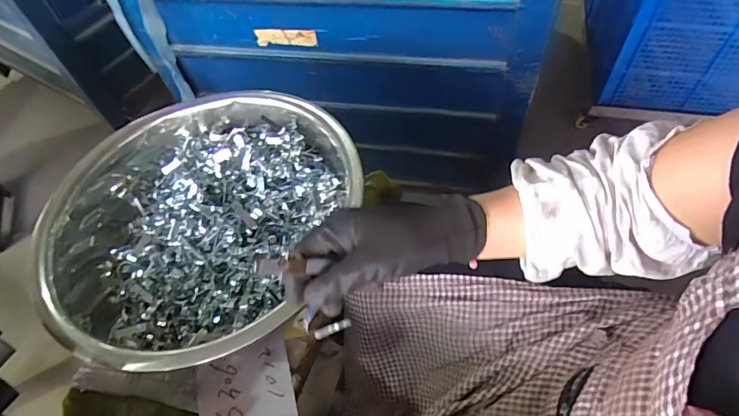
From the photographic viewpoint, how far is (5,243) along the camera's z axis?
143.0 cm

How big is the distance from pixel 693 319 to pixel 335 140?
43.2cm

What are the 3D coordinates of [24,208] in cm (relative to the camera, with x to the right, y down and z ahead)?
(-124.4, 0.2, 159.4)

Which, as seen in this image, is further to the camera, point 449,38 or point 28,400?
point 28,400

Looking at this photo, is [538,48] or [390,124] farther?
[390,124]

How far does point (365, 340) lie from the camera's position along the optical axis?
0.551m

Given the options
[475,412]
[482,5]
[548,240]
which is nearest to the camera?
[548,240]

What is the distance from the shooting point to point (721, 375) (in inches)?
7.62

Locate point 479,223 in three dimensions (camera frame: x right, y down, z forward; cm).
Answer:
(8.8, 1.2, 35.7)

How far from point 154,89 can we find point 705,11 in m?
1.722

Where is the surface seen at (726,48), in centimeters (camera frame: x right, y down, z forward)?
(97.5, -43.6, 121.3)

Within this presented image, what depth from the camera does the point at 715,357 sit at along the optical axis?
0.198m

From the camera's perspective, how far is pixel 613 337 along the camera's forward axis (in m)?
0.415

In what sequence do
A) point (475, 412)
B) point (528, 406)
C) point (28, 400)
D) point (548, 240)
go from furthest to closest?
point (28, 400) → point (475, 412) → point (528, 406) → point (548, 240)

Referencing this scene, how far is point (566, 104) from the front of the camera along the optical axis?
1.766m

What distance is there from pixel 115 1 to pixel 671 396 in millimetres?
1033

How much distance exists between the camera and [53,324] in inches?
17.76

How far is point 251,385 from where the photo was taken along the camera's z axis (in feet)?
1.610

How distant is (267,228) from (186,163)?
13.7cm

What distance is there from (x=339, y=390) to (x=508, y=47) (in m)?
0.720

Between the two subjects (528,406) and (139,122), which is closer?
(528,406)

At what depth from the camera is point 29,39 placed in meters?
1.286

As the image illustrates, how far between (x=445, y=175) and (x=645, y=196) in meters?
0.821
